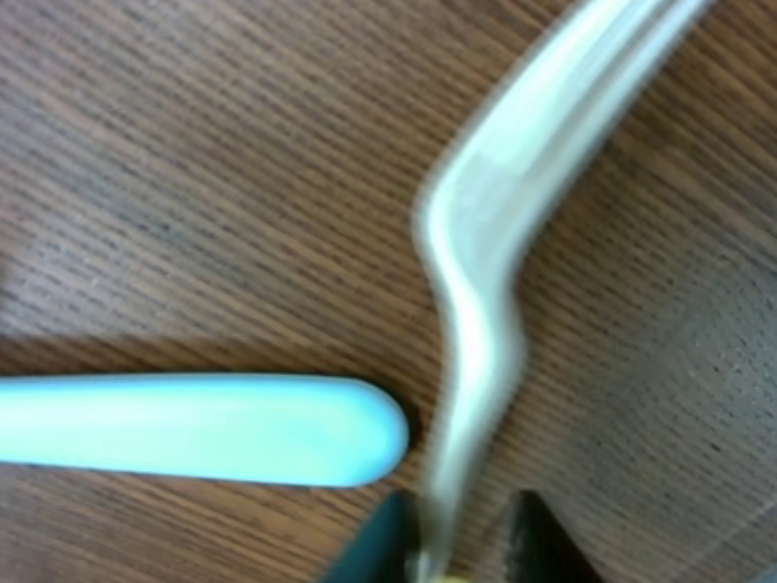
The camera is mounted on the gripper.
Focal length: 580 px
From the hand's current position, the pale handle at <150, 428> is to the left.
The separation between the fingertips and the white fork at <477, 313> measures 3.4 centimetres.
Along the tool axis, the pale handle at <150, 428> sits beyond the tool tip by 0.6 centimetres.
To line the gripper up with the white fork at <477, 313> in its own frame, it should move 0.2 centimetres to the right and 3.1 centimetres up.
